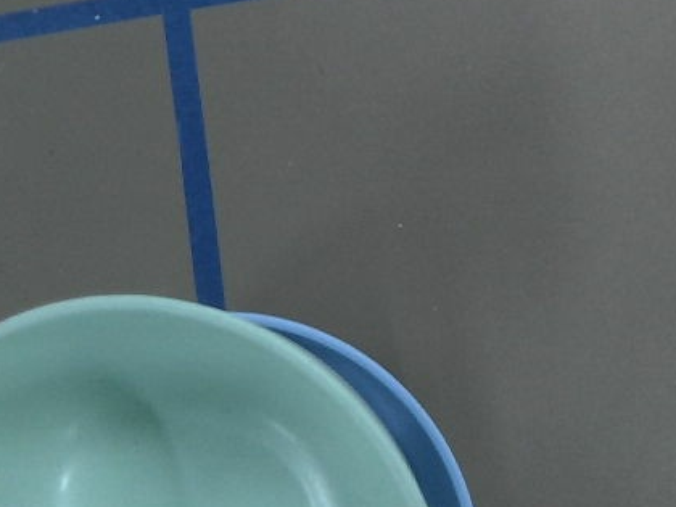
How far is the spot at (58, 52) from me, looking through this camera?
27 centimeters
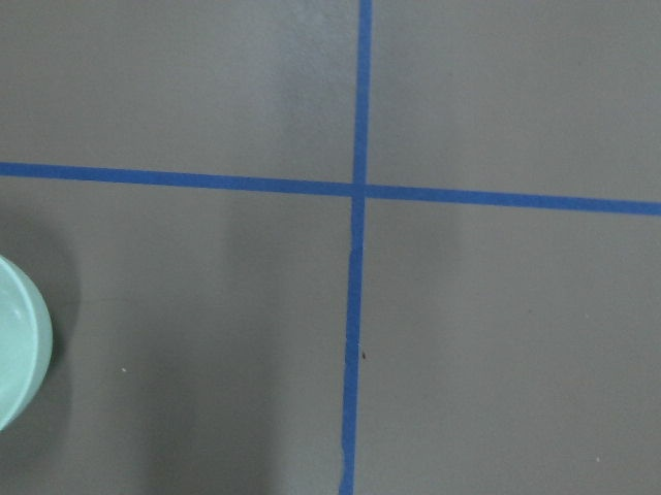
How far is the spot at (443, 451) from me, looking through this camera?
34 centimeters
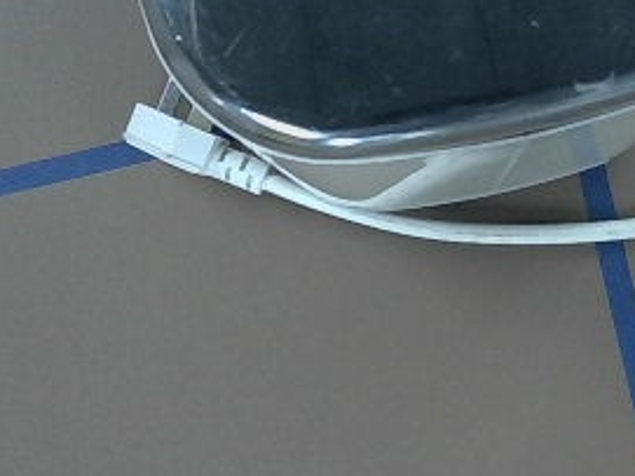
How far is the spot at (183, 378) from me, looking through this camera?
40 centimeters
